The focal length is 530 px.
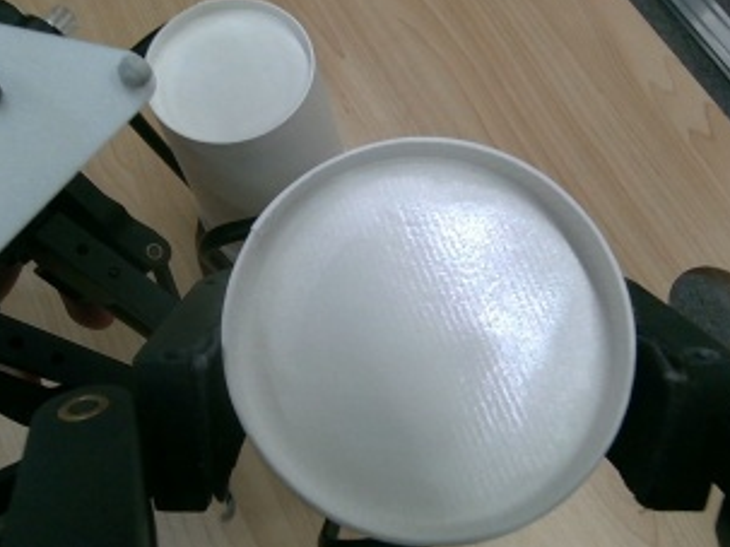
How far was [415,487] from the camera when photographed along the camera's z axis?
69mm

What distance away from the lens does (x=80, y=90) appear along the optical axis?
0.296 feet

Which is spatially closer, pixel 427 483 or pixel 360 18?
pixel 427 483

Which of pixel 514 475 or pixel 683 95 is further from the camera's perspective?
pixel 683 95

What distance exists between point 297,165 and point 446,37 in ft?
0.713

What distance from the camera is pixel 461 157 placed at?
0.259 ft

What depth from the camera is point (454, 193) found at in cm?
7.8

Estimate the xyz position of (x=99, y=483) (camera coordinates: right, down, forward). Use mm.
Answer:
(-28, 22, 55)

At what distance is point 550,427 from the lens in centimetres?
7.1

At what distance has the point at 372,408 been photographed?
72 millimetres

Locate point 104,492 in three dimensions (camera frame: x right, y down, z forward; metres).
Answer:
(-0.027, 0.023, 0.054)

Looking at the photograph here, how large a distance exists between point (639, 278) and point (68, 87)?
29.4 centimetres

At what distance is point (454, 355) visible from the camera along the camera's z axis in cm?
7.3

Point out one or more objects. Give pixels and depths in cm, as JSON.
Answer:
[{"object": "uppermost cup", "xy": [432, 336], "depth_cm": 7.4}]

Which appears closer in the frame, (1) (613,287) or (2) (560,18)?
(1) (613,287)

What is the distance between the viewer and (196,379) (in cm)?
6.9

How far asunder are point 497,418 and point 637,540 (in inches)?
9.63

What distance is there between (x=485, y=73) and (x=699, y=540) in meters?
0.285
